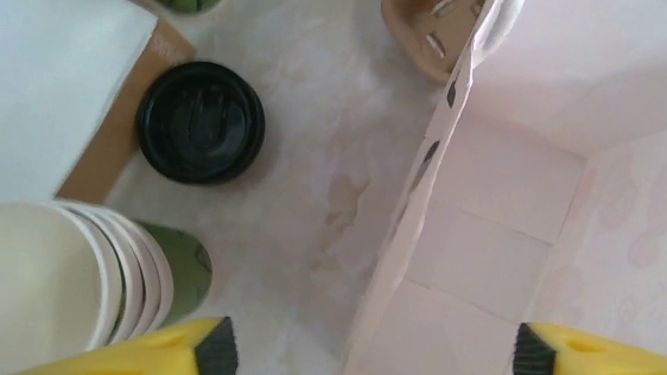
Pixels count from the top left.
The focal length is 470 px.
Q: Dragging the black lid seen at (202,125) to the right in the image: away from the centre or toward the centre?
A: toward the centre
Q: A puck slides from the brown box seen at (96,172) horizontally toward the right border of the image. Will it go over the image's central vertical line?
A: yes
Q: Which side of the black lid is its far side from the gripper, left or right, as the camera sees it?
A: left
